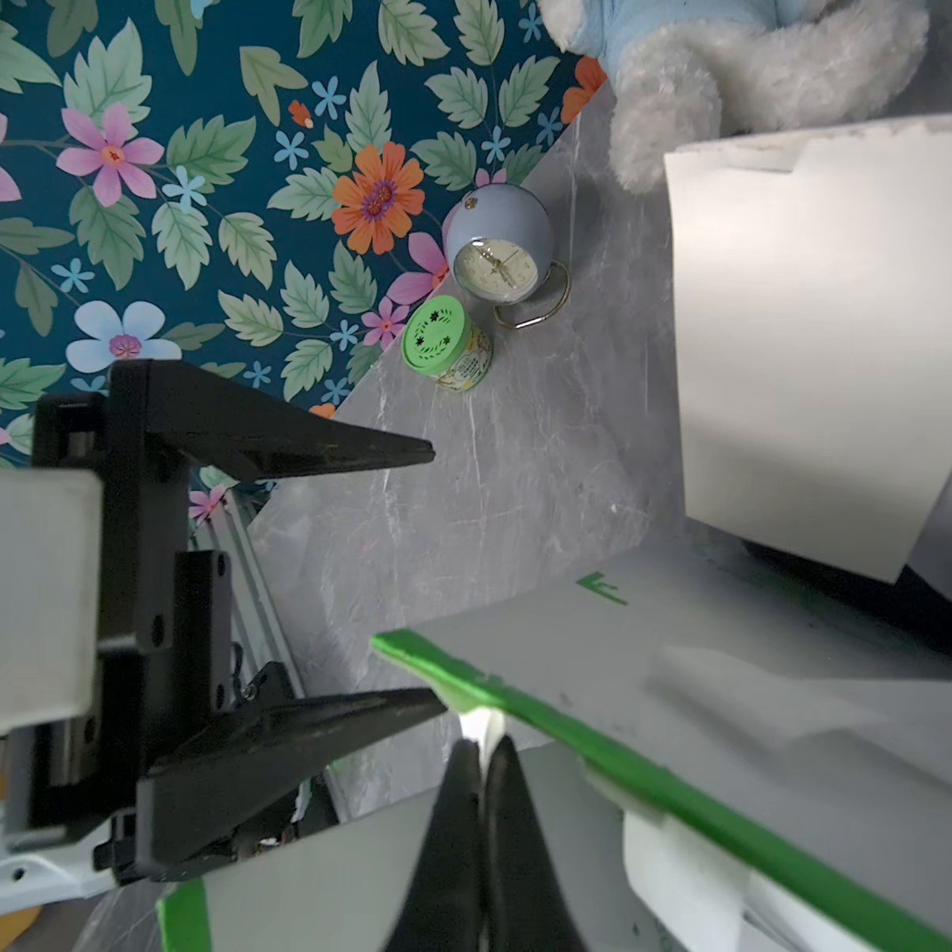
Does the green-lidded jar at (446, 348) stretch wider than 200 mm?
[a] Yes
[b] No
[b] No
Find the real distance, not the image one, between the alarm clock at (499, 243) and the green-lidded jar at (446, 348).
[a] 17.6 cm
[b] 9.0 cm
[b] 9.0 cm
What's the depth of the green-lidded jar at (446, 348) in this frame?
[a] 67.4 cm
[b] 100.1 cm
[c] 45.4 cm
[c] 45.4 cm
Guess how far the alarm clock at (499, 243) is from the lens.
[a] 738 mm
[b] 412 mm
[b] 412 mm
